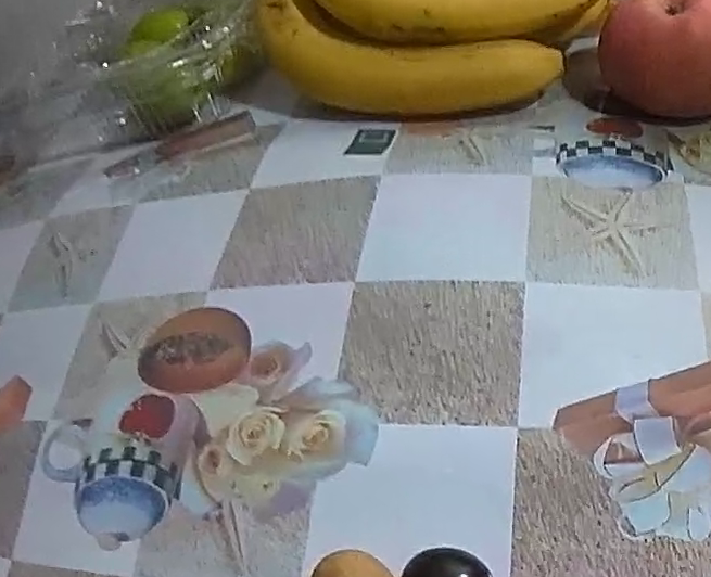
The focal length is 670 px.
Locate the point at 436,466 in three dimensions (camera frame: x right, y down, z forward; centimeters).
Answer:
(2.6, 5.8, 21.0)

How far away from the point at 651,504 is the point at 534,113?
20.8cm

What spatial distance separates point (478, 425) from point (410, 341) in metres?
0.044

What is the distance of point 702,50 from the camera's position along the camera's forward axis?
0.263m

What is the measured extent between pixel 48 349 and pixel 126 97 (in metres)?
0.161

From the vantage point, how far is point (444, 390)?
0.747ft

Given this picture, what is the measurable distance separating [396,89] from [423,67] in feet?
0.055

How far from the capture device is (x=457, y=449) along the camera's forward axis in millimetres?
212

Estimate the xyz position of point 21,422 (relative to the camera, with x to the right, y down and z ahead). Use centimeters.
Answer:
(-15.6, 4.9, 27.6)

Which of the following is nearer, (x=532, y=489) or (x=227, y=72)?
(x=532, y=489)

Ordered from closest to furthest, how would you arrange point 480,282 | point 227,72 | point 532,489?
point 532,489 < point 480,282 < point 227,72

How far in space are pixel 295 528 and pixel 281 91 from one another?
0.269 metres

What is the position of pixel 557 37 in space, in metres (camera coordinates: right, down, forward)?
(0.095, -0.136, 0.324)

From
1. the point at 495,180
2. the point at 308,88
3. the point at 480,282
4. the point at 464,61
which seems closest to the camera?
the point at 480,282

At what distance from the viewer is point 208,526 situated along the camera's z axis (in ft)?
0.716

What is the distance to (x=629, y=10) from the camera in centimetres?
28.2

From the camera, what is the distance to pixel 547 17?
0.982 feet

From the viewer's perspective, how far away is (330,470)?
219 millimetres

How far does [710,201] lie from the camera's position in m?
0.256

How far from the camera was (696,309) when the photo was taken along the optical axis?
0.223 meters

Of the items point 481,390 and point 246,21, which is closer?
point 481,390

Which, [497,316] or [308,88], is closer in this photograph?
[497,316]

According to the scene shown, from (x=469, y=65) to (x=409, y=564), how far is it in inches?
9.15
